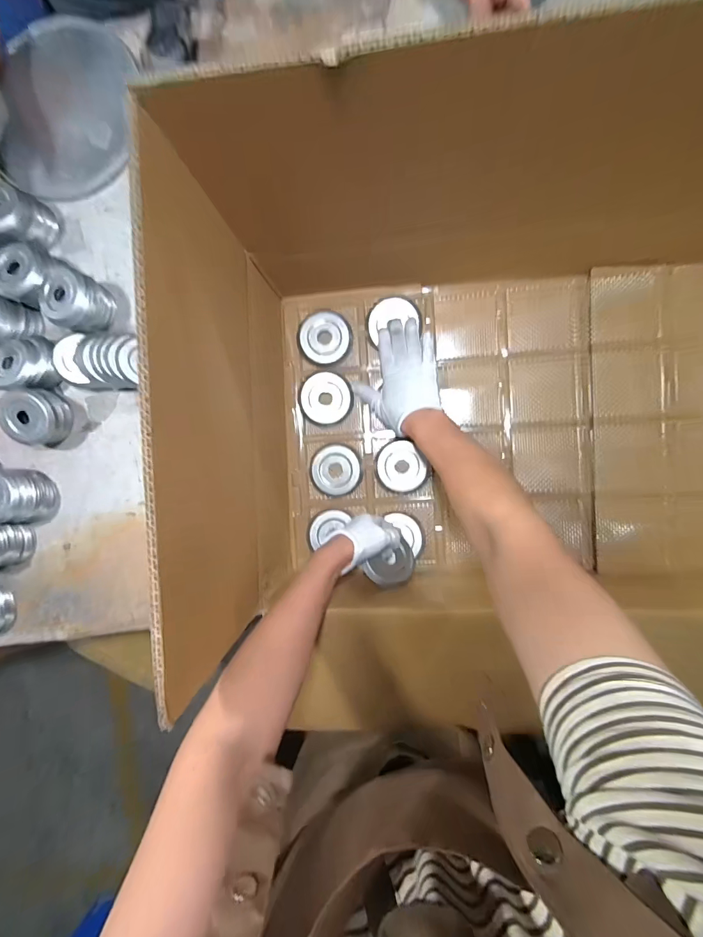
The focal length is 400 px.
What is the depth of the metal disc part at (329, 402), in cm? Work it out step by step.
Edge pixels: (325, 371), (325, 426)
True size ≈ 8.3 cm
Size in the image = 426 - 371 = 55 px
Depth = focal length * true size / size in the image = 400 * 8.3 / 55 = 60.4 cm
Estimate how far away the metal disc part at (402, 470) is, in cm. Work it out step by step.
Edge pixels: (383, 446), (416, 490)
True size ≈ 8.3 cm
Size in the image = sqrt((416 - 383)^2 + (490 - 446)^2) = 55 px
Depth = focal length * true size / size in the image = 400 * 8.3 / 55 = 60.4 cm
